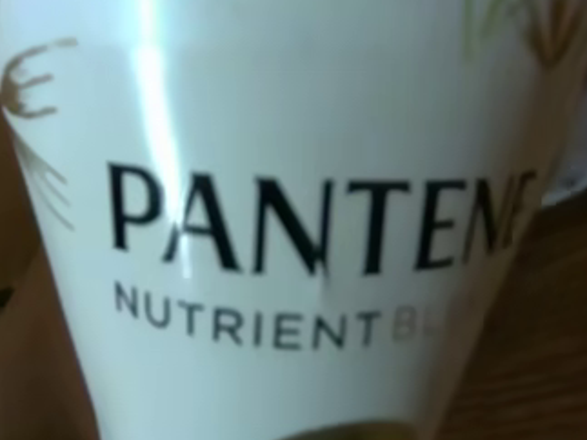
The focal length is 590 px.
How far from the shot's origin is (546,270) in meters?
0.17

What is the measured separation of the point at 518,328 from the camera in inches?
6.84

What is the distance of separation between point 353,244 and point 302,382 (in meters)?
0.01

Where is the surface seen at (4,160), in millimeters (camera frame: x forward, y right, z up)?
(376, -192, 39)

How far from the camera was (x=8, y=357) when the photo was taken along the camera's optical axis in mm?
638

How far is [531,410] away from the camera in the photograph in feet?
0.57

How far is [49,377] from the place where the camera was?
1.727 feet

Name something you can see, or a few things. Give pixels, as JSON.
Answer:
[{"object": "tube", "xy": [288, 173]}]

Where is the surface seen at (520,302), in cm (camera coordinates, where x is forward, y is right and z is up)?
(17.3, 6.4, -2.4)

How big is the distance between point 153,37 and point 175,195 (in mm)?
12

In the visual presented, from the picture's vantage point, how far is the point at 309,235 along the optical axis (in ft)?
0.15

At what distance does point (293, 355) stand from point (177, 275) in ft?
0.04

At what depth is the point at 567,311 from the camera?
6.40 inches

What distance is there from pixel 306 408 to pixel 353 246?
1.6cm

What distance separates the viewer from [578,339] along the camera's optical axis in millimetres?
161
